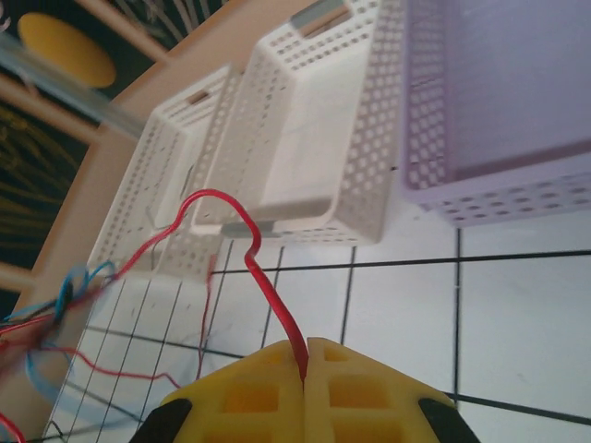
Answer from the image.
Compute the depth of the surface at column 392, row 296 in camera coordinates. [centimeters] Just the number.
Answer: 31.1
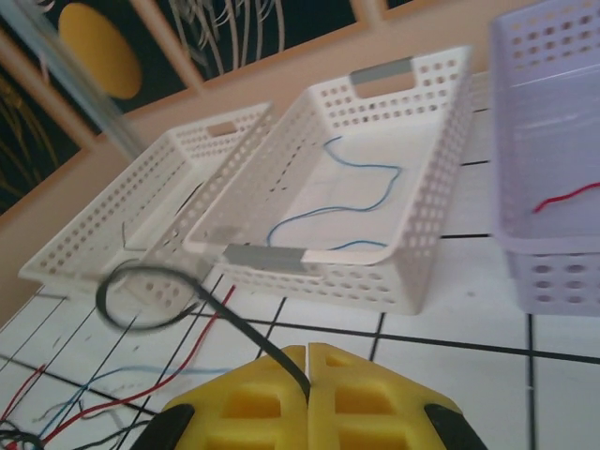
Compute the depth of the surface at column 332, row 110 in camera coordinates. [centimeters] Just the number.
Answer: 49.9
